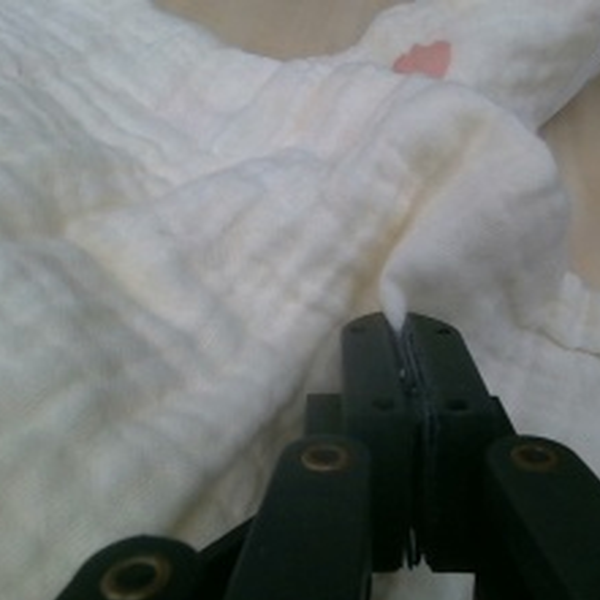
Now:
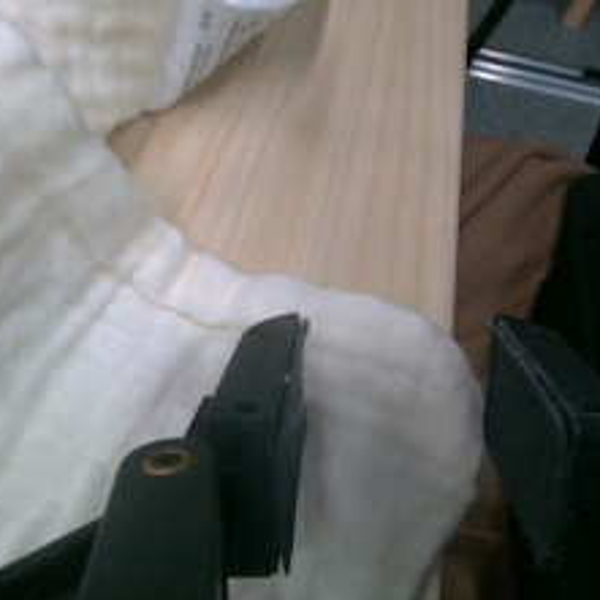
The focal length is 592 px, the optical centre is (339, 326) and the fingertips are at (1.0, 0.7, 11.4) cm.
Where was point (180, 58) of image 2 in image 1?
[570, 92]
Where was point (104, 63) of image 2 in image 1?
[531, 109]
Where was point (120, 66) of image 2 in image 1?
[538, 109]
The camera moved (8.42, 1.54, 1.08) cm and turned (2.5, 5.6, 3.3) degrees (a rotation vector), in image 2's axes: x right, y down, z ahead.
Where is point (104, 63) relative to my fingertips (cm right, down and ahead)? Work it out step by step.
Match in image 1: (531, 109)
Lens distortion: small
Without the rotation = (531, 109) rotated by (-2.5, -5.6, -3.3) degrees = (455, 134)
Shift in x = 455 - 104 = 351 px
Pixels from centre = 455 - 339 = 116 px
Depth = (focal length * move right - pixels from centre * move ahead) / shift = (592 * 8.42 - 116 * 1.08) / 351 = (4984.64 - 125.28) / 351 = 4859.36 / 351 = 13.8 cm
Right of the camera = (x - centre x) * depth / focal length = (104 - 339) * 13.8 / 592 = -5.5 cm
Down from the camera = (y - centre y) * depth / focal length = (63 - 326) * 13.8 / 592 = -6.1 cm
From the fingertips = (right, down, depth) - fingertips = (-5.5, -6.1, 13.8) - (1.0, 0.7, 11.4) = (-6.5, -6.8, 2.4) cm
If I closed now, would that point be between the fingertips? no
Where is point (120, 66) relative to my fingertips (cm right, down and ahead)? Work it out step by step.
Match in image 1: (538, 109)
Lens distortion: small
Without the rotation = (538, 109) rotated by (-2.5, -5.6, -3.3) degrees = (462, 134)
Shift in x = 462 - 120 = 342 px
Pixels from centre = 462 - 339 = 123 px
Depth = (focal length * move right - pixels from centre * move ahead) / shift = (592 * 8.42 - 123 * 1.08) / 342 = (4984.64 - 132.84) / 342 = 4851.8 / 342 = 14.2 cm
Right of the camera = (x - centre x) * depth / focal length = (120 - 339) * 14.2 / 592 = -5.3 cm
Down from the camera = (y - centre y) * depth / focal length = (66 - 326) * 14.2 / 592 = -6.2 cm
From the fingertips = (right, down, depth) - fingertips = (-5.3, -6.2, 14.2) - (1.0, 0.7, 11.4) = (-6.3, -6.9, 2.8) cm
If I closed now, would that point be between the fingertips? no
